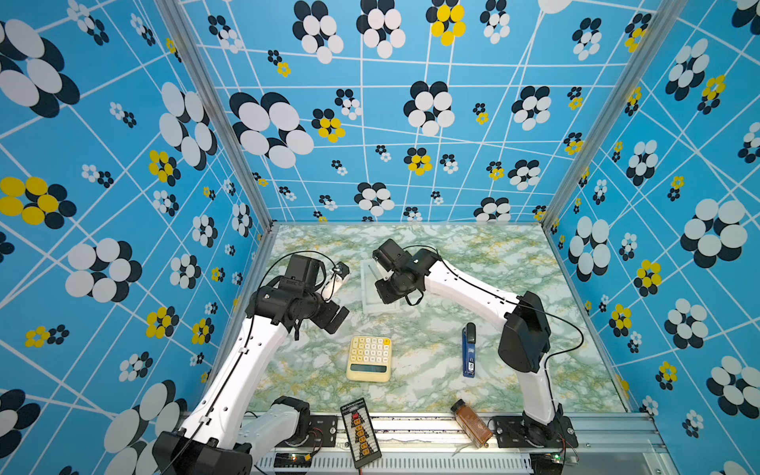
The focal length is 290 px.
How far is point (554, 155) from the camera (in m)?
1.022
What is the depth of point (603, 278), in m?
0.927
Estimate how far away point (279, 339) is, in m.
0.485
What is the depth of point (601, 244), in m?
0.953
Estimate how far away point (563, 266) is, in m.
1.140
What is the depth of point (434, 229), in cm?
121.2
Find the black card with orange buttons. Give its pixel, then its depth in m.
(356, 420), 0.749 m
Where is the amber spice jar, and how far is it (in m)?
(478, 433), 0.711 m
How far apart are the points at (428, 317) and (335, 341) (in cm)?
30.9
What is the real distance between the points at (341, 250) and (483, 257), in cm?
54.6
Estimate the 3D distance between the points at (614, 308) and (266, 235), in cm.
129.4
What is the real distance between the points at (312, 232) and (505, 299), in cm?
86.6
